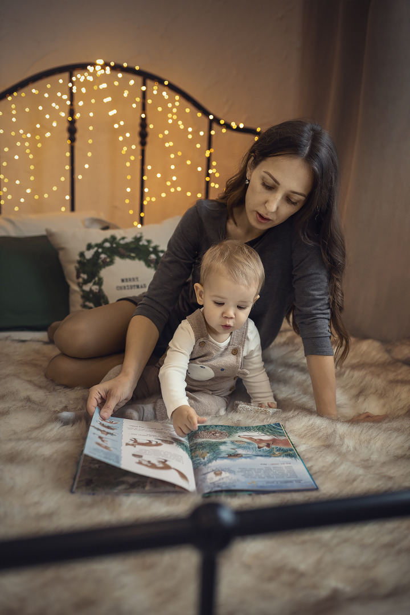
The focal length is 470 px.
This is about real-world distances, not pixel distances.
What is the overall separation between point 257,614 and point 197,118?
192cm

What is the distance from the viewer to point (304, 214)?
1135 millimetres

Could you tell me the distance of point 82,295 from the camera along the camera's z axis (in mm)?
1523

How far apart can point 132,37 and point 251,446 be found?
1737 millimetres

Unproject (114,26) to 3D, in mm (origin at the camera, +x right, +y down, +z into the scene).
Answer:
(-365, -1128, 1873)

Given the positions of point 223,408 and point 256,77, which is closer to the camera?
point 223,408

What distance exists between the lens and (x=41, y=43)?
182 cm

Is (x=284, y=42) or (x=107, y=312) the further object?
(x=284, y=42)

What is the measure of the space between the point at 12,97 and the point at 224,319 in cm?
141

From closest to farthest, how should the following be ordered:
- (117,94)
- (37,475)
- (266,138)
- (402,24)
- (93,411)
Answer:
(37,475)
(93,411)
(266,138)
(402,24)
(117,94)

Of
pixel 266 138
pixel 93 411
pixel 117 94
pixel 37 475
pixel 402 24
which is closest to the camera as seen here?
pixel 37 475

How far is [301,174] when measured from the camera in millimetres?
1056

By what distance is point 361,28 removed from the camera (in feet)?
5.45

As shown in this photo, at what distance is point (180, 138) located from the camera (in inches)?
81.1

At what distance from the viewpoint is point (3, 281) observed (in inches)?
58.7

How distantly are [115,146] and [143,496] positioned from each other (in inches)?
64.0

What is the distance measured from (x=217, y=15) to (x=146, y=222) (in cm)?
93

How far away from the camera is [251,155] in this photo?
1.17 metres

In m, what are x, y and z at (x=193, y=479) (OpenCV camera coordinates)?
(-0.02, 0.29, 0.79)

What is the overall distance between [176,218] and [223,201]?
0.50 m

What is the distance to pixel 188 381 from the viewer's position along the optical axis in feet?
3.73

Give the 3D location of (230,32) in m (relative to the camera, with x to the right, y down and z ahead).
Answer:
(0.11, -1.18, 2.01)

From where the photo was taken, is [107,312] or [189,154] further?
[189,154]
